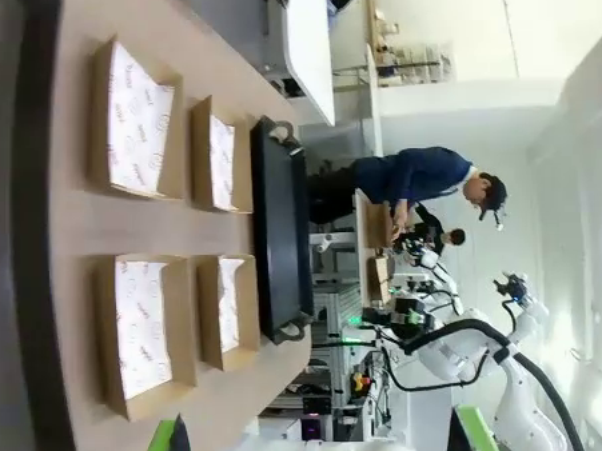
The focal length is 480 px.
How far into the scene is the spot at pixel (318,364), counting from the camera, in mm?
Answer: 2700 mm.
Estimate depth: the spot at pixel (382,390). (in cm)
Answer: 287.5 cm.
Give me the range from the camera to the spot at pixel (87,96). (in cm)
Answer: 40.9 cm.
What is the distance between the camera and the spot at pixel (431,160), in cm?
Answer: 252.5 cm.
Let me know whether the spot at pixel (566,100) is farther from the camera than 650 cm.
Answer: No.
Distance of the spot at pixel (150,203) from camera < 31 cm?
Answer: No.
